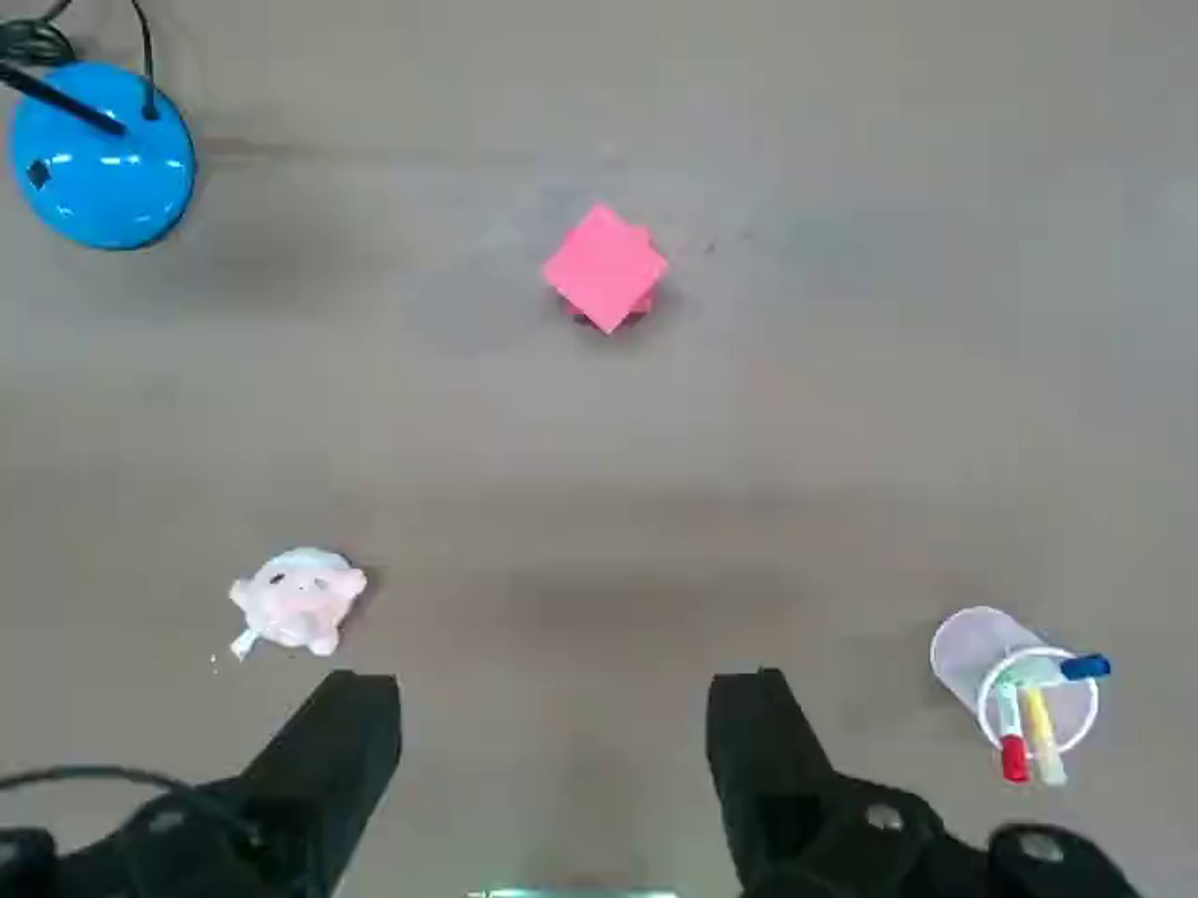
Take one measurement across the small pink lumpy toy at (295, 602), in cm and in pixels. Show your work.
Physical size ~ 9.7 cm
Edges: (234, 605), (356, 600)
Size in the image = sqrt((356 - 234)**2 + (605 - 600)**2) = 122 px
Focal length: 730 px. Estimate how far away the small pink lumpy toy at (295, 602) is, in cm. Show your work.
Distance from the camera = focal length * physical size / size in the image = 730 * 9.7 / 122 = 58.0 cm
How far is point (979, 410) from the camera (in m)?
0.599
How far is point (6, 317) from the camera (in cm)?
59.4
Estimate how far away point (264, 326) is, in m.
0.594
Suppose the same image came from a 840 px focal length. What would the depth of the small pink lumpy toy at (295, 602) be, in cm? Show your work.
Distance from the camera = focal length * physical size / size in the image = 840 * 9.7 / 122 = 66.8 cm
